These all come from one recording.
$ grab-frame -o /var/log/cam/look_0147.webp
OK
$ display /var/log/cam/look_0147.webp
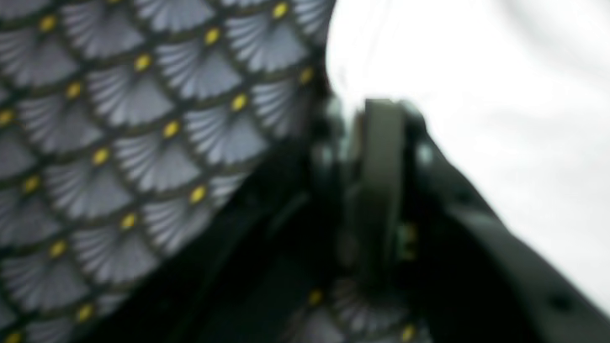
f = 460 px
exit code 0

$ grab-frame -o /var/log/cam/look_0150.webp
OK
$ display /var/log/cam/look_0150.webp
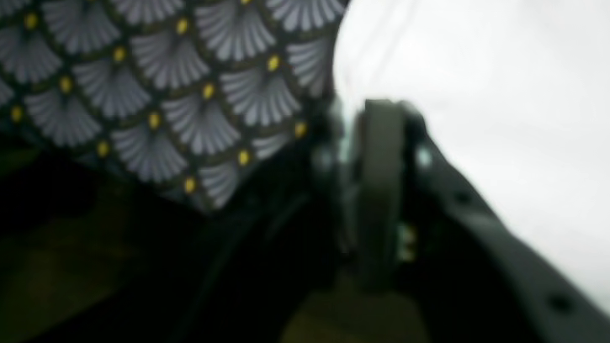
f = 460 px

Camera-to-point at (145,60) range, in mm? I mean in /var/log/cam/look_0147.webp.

183

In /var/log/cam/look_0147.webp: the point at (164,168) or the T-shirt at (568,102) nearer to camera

T-shirt at (568,102)

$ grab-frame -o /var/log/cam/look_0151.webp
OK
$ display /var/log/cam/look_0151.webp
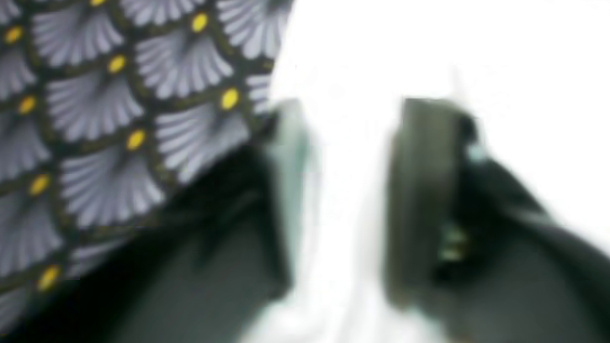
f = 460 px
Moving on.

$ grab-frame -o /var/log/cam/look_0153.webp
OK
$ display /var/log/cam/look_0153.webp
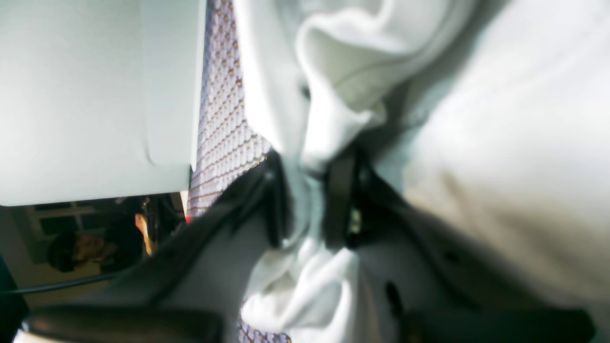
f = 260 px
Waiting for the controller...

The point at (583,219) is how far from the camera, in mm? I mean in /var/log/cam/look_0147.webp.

164

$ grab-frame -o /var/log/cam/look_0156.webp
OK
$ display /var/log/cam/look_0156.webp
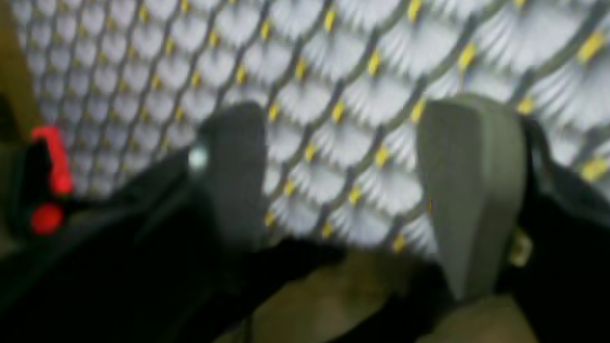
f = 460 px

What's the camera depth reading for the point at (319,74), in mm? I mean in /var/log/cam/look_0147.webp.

179

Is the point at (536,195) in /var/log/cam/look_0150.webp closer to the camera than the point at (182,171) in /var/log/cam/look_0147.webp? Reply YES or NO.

YES

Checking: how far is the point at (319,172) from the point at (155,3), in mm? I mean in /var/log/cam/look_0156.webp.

151

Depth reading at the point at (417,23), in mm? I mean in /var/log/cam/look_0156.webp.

163

